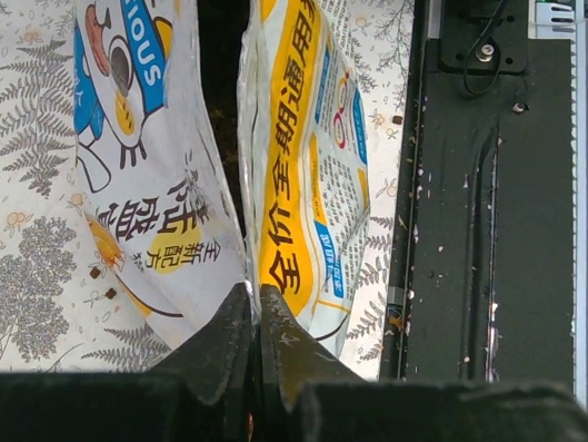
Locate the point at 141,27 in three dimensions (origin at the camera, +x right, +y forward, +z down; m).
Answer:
(-0.064, 0.199, -0.082)

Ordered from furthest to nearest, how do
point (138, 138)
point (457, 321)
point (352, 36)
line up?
1. point (352, 36)
2. point (457, 321)
3. point (138, 138)

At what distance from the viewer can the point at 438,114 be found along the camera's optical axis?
410 millimetres

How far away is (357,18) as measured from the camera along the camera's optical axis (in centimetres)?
43.8

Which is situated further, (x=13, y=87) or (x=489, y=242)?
(x=13, y=87)

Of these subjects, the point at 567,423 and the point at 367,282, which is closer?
the point at 567,423

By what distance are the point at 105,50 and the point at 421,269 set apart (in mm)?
272

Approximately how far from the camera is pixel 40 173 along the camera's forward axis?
0.41 m

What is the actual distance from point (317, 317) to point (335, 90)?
0.346 ft

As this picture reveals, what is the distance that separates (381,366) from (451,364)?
0.168 feet

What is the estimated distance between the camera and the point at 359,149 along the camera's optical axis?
0.869 feet

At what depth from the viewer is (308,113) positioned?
0.641ft

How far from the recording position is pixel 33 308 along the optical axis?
381mm

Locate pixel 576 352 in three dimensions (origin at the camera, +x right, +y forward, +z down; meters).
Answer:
(0.205, 0.357, 0.096)

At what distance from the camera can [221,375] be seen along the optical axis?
78 millimetres

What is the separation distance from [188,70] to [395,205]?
9.87 inches

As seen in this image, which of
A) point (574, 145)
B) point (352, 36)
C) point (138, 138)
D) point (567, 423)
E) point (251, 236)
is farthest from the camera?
point (352, 36)

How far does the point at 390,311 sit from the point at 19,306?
0.998 ft

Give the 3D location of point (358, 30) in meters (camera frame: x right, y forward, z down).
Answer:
(0.057, 0.436, -0.170)

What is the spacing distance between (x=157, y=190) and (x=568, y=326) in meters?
0.32

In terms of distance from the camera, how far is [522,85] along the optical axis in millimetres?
411

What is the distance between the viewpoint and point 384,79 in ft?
1.39

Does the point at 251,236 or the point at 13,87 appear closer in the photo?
the point at 251,236
